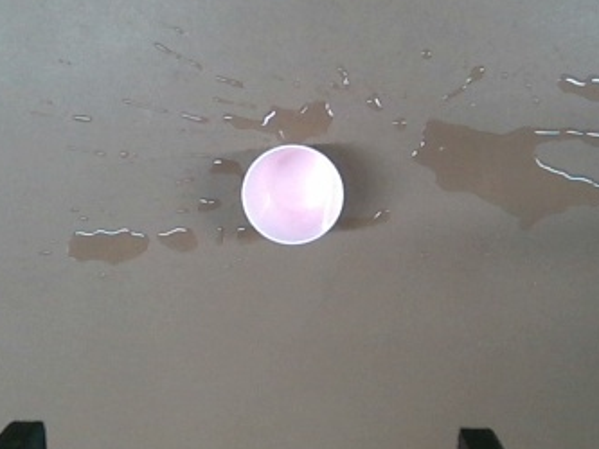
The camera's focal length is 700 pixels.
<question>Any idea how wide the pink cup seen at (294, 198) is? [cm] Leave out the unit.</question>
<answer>7.9</answer>
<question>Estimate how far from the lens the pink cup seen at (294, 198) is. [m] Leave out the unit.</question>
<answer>0.550</answer>
